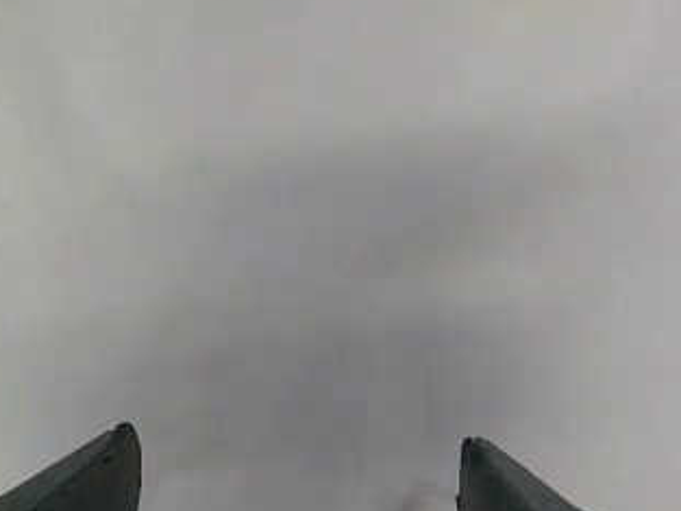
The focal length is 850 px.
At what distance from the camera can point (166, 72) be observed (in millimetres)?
195

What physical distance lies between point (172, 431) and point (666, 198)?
14.0 centimetres

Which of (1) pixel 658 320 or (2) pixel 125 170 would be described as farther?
(1) pixel 658 320

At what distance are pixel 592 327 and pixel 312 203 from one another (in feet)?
0.27

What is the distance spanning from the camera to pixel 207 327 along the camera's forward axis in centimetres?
19.8

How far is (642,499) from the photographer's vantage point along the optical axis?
225 mm

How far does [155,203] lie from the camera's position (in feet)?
0.64

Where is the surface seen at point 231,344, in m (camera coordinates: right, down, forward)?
(-0.026, 0.021, 0.199)

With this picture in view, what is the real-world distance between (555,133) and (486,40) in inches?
1.14

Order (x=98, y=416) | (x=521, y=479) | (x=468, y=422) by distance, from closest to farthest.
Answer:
(x=521, y=479) → (x=98, y=416) → (x=468, y=422)

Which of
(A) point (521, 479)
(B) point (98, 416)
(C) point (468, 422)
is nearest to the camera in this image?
(A) point (521, 479)

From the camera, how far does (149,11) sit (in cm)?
19.4

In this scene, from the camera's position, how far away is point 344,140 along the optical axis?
0.673 feet

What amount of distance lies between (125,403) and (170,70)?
2.99 inches

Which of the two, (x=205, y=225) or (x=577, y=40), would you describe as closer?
(x=205, y=225)

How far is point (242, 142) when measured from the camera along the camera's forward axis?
19.9 centimetres

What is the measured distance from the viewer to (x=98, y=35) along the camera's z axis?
192 mm

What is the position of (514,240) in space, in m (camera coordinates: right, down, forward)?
(0.044, -0.003, 0.216)

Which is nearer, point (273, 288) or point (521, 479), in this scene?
point (521, 479)

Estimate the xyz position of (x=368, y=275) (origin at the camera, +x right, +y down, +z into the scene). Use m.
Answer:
(0.007, 0.005, 0.207)

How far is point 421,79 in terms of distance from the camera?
0.686 feet

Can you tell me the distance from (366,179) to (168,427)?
0.246 ft

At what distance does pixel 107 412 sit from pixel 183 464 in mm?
22
